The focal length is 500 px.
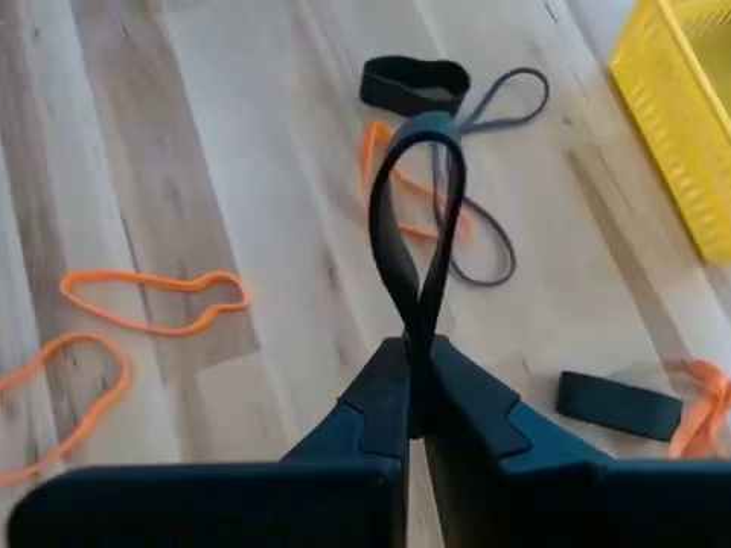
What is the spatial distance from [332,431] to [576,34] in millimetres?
298

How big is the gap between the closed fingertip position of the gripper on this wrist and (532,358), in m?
0.140

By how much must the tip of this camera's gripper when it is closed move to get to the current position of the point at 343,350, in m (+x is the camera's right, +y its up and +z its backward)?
(-0.022, -0.016, -0.115)

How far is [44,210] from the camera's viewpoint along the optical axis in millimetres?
228

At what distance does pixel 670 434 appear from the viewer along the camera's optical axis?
207 millimetres

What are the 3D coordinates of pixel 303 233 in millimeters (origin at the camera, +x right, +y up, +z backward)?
(-29, 19, -236)

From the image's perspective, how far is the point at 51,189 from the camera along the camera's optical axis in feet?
0.756

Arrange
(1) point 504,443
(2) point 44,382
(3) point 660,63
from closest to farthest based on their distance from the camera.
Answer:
(1) point 504,443, (2) point 44,382, (3) point 660,63

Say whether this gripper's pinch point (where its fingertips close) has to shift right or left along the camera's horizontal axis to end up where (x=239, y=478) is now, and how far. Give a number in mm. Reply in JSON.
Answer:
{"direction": "left", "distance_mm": 21}

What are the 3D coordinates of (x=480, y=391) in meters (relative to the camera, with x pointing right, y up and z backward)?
(0.018, -0.018, -0.077)

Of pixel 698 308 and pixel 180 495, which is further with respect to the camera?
pixel 698 308

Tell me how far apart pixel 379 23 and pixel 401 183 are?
0.316ft

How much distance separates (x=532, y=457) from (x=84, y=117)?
0.260m

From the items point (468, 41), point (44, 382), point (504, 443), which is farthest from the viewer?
point (468, 41)

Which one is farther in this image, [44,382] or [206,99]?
[206,99]

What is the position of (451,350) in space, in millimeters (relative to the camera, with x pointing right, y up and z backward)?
(17, -15, -95)

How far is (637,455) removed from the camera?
0.730ft

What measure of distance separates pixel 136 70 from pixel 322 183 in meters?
0.111

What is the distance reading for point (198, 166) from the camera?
0.240 m

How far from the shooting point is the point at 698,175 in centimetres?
23.6

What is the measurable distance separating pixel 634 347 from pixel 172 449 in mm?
216

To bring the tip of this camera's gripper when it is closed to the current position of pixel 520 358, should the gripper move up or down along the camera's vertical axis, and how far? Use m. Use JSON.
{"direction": "down", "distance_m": 0.021}

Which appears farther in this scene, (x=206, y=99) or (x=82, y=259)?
(x=206, y=99)

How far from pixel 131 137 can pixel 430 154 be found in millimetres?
147

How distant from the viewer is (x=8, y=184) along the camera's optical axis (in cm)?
22.9

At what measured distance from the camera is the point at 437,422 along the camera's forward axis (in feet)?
0.272

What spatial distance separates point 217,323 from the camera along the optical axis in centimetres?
22.2
